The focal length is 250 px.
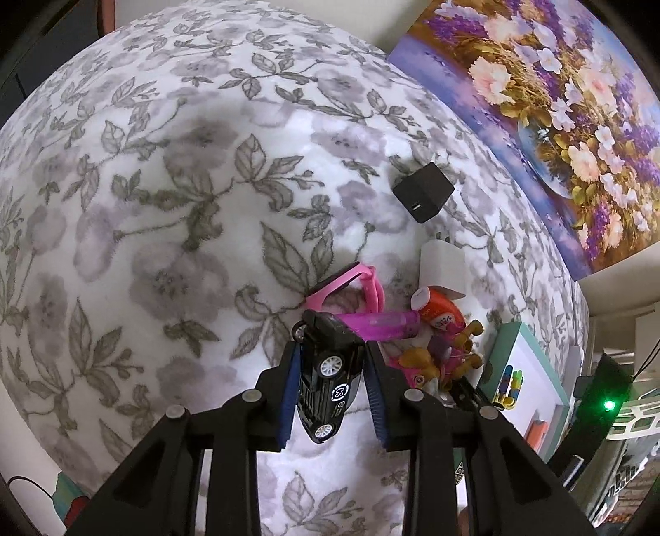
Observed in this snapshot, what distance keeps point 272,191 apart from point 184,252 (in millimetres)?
80

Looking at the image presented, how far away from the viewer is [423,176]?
0.202 m

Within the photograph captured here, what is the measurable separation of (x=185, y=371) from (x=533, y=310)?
1.342 feet

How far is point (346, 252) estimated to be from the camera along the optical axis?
0.192 m

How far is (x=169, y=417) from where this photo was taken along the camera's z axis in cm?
6.1

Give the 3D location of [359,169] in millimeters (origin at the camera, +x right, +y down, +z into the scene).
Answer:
(27, -104, 213)

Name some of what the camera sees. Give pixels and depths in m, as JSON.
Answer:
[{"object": "black toy car", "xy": [328, 373], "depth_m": 0.108}, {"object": "floral blanket", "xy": [165, 206], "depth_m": 0.152}]

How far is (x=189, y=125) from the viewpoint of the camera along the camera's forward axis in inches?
6.56

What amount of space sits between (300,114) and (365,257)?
14.1 cm

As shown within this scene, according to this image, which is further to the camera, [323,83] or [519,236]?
[519,236]

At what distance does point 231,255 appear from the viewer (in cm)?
16.3

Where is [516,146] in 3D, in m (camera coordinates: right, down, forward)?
(0.307, -0.224, 0.285)

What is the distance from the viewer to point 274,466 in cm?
14.3

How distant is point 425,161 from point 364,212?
106 mm

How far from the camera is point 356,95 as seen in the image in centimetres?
23.8

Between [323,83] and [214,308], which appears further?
[323,83]

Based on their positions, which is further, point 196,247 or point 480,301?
point 480,301

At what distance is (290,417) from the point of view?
0.078m
